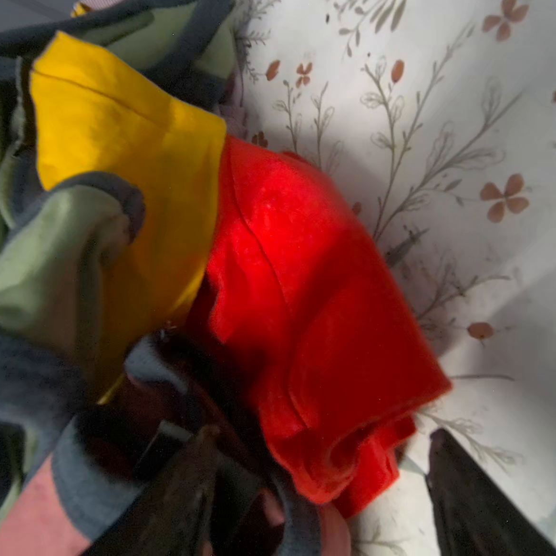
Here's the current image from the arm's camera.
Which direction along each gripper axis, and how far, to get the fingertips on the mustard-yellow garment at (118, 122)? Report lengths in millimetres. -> 75 millimetres to the left; 77 millimetres up; 70 millimetres forward
